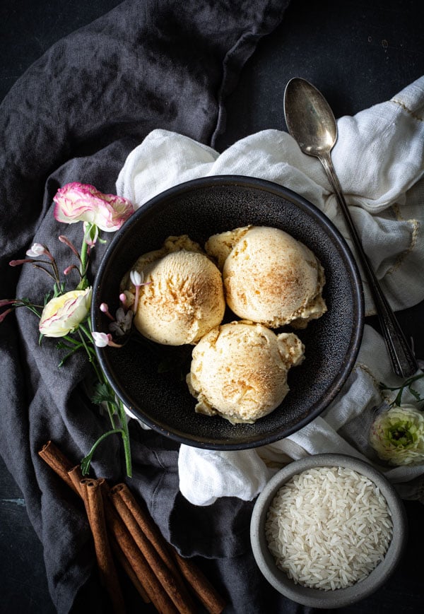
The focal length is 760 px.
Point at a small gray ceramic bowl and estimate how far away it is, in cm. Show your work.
Pixel: (319, 593)
Opposite edges: (256, 561), (404, 509)
Apparent size = sqrt((404 - 256)^2 + (561 - 509)^2) = 157 px
Actual size ≈ 9.5 cm
Distance = focal length * actual size / apparent size = 760 * 9.5 / 157 = 46.0 cm
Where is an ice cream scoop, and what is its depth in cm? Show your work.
Pixel: (268, 275)
Opposite edges: (212, 236), (322, 314)
Apparent size = sqrt((322 - 212)^2 + (314 - 236)^2) = 135 px
Actual size ≈ 7.5 cm
Distance = focal length * actual size / apparent size = 760 * 7.5 / 135 = 42.2 cm
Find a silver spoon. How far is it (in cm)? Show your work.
Pixel: (320, 145)
Opposite edges: (292, 79), (409, 376)
Apparent size = sqrt((409 - 292)^2 + (376 - 79)^2) = 319 px
Actual size ≈ 20.7 cm
Distance = focal length * actual size / apparent size = 760 * 20.7 / 319 = 49.3 cm
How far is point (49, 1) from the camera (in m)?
0.525
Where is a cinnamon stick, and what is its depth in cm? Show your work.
Pixel: (137, 558)
Opposite edges: (103, 480), (168, 613)
Apparent size = sqrt((168 - 103)^2 + (613 - 480)^2) = 148 px
Actual size ≈ 9.8 cm
Distance = focal length * actual size / apparent size = 760 * 9.8 / 148 = 50.3 cm
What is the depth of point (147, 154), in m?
0.480
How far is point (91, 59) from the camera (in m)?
0.493
